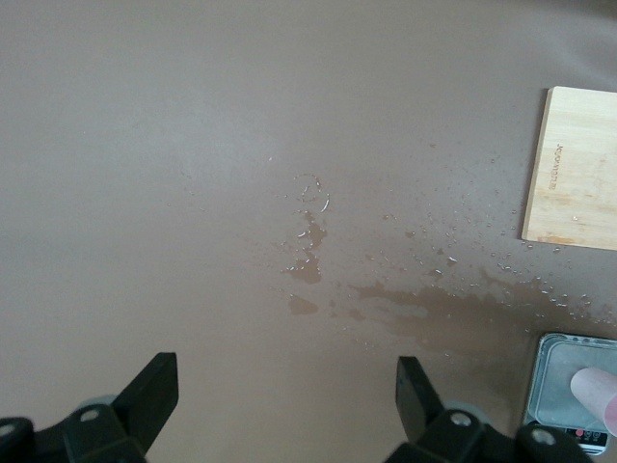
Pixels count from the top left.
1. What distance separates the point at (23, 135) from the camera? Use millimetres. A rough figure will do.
Its depth is about 596 millimetres.
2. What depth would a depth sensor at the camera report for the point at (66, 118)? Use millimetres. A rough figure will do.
Roughly 592 millimetres.
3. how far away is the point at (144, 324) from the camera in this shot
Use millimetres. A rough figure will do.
Its depth is about 632 millimetres.
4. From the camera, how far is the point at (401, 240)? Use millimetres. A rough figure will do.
It's roughly 611 millimetres from the lens.
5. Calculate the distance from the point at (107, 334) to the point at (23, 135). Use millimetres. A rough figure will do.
Straight line: 351 millimetres.
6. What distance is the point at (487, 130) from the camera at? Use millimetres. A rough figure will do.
It's about 589 millimetres away.
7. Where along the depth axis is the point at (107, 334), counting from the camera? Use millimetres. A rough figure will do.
Its depth is about 634 millimetres.
